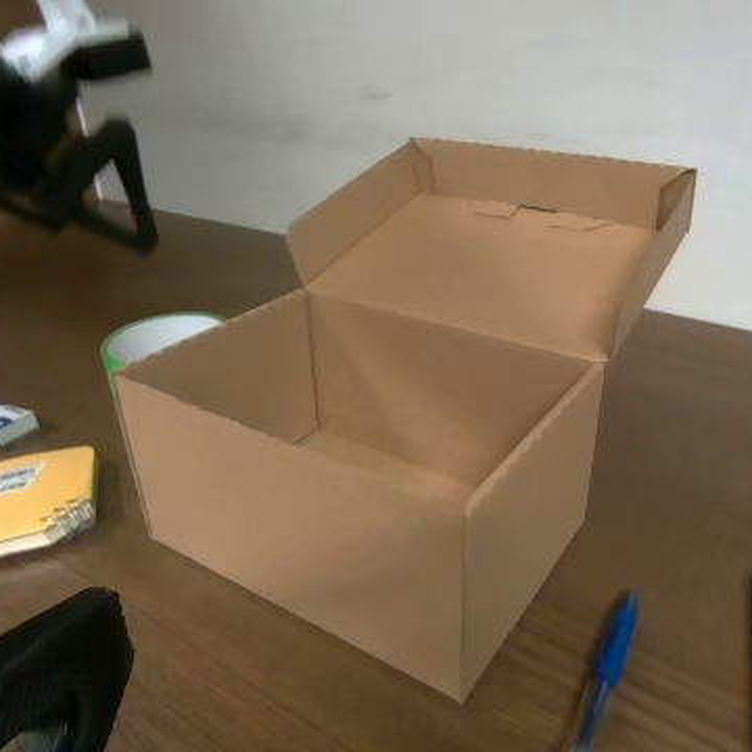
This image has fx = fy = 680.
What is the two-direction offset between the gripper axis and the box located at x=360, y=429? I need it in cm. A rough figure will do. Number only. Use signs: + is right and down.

[-6, +14]

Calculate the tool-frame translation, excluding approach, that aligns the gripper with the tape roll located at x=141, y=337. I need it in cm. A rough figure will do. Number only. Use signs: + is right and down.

[-22, +10]

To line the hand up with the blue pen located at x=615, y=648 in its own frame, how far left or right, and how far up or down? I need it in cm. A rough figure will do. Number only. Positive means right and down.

[+7, +16]

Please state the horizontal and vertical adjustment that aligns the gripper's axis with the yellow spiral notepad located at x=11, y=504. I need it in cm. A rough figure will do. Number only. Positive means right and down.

[-24, +14]

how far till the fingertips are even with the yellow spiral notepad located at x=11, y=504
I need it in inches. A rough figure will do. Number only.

9

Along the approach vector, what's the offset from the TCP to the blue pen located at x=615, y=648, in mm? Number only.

146

